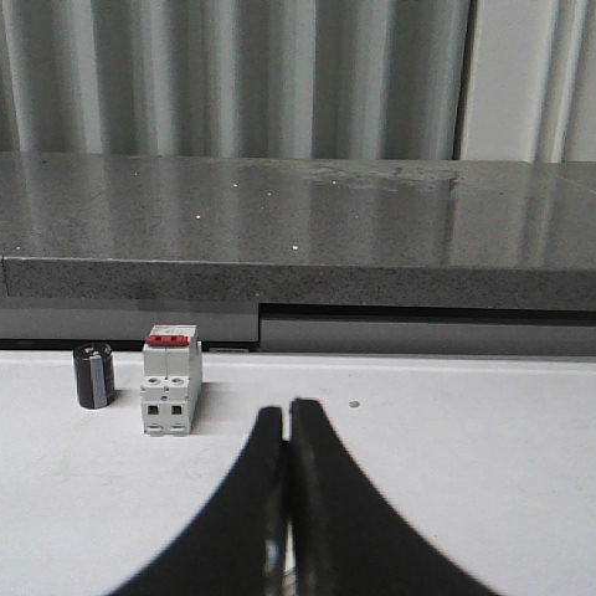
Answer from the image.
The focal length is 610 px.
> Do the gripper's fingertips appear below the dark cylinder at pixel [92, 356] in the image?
yes
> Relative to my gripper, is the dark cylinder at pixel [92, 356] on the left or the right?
left
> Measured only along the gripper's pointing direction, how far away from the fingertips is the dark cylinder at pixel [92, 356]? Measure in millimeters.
326 millimeters
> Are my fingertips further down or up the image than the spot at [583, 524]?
up
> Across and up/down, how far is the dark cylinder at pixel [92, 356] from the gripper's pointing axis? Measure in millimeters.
left: 155 millimeters, down: 149 millimeters
